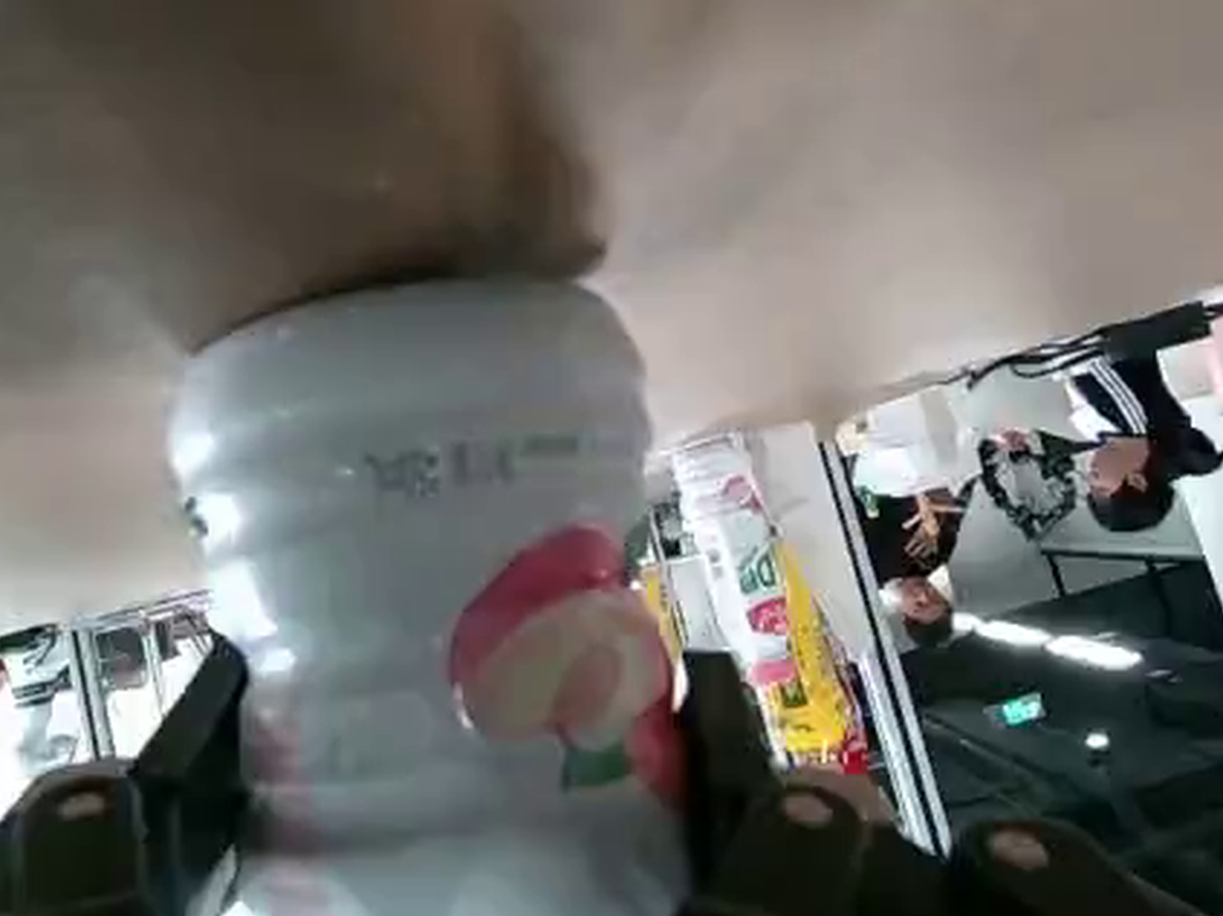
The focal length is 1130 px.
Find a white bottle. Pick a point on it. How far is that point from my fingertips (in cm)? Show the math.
Where the fingertips would meet: pixel (477, 691), depth ≈ 15.6 cm
White bottle: pixel (406, 463), depth ≈ 11.5 cm
Forward = object depth - fingertip depth = 11.5 - 15.6 = -4.1 cm
Right of the fingertips ≈ -0.5 cm
Down from the fingertips ≈ -3.7 cm
Straight-line distance = √(forward² + right² + down²) = √((-4.1)² + (-0.5)² + (-3.7)²) = 5.5 cm
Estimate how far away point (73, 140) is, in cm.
7.4
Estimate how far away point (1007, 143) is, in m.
0.140
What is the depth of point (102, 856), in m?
0.097
